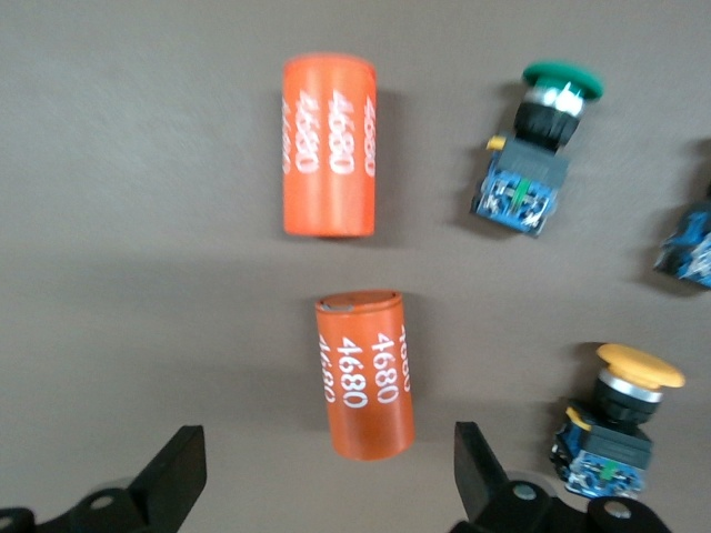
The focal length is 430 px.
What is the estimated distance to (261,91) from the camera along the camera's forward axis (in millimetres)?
237

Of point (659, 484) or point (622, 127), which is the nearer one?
point (622, 127)

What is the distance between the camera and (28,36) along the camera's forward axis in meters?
0.245

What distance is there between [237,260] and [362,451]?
0.126 meters

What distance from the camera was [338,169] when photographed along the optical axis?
0.199m

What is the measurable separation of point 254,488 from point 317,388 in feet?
0.254

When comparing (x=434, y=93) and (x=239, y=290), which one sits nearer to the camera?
(x=434, y=93)

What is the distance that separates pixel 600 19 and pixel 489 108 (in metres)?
0.069

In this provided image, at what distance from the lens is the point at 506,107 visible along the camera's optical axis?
0.227 meters

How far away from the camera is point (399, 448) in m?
0.221

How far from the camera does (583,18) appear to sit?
0.218 m

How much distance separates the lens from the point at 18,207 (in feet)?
0.846

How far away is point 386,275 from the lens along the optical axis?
0.800 ft

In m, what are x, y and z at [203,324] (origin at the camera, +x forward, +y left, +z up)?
(0.256, 0.093, -0.032)

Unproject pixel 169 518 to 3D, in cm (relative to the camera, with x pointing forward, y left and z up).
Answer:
(12.1, 5.4, -7.0)

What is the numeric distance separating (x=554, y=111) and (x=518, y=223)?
54 mm
